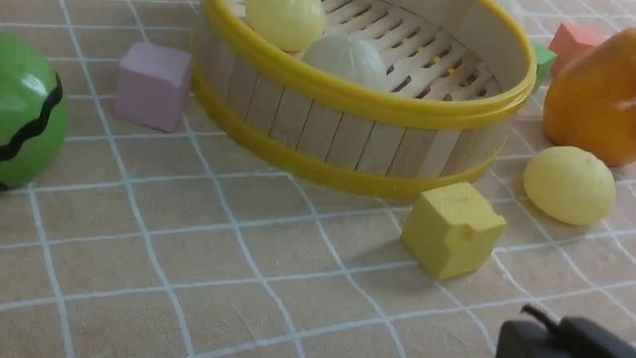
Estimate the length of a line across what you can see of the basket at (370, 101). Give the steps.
True size ≈ 19.1 cm
Edges: (204, 13), (511, 120)
Size in pixels = sqrt((511 - 204)^2 + (120 - 13)^2) = 325 px
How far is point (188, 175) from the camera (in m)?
0.409
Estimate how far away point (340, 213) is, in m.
0.415
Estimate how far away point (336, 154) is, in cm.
41.8
